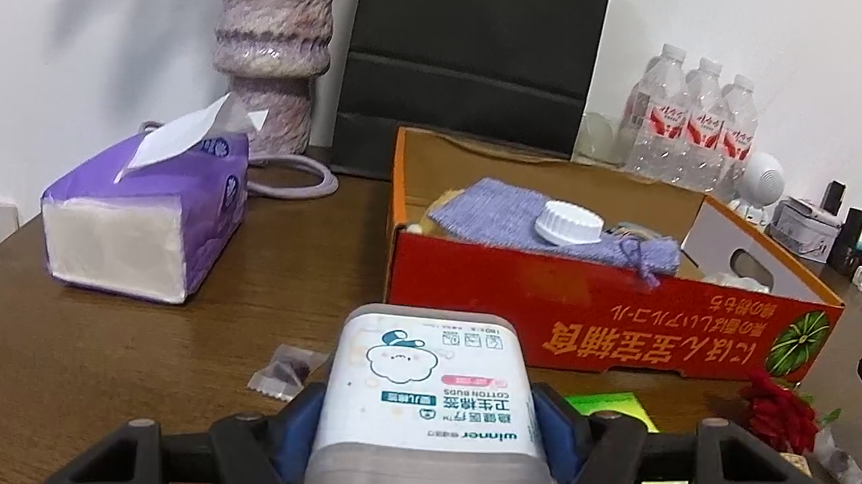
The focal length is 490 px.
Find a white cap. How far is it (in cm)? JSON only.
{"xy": [563, 224], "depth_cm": 27.4}
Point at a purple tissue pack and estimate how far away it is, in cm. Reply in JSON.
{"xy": [146, 232], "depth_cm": 23.4}
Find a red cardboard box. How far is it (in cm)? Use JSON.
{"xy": [577, 316], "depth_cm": 25.1}
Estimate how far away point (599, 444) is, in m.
0.088
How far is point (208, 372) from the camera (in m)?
0.221
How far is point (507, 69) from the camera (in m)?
0.477
